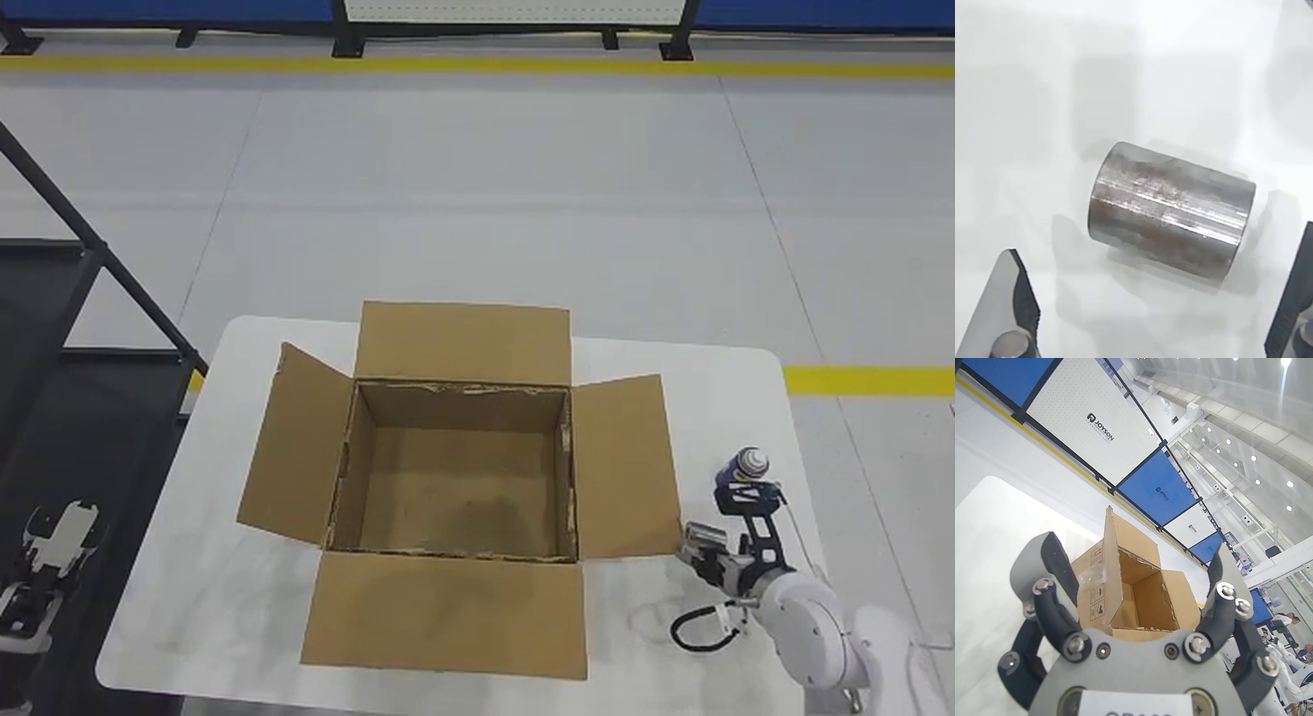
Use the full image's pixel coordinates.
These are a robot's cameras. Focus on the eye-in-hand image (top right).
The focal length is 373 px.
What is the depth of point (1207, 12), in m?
0.138
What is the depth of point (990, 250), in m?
0.169
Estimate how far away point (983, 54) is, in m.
0.154
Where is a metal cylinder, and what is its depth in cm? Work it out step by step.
Pixel: (1172, 223)
Edges: (1093, 185), (1242, 237)
Span in pixels = √((1242 − 1093)² + (237 − 185)²) = 158 px
Actual span ≈ 5.1 cm
Distance = focal length × actual span / span in pixels = 373 × 5.1 / 158 = 12.0 cm
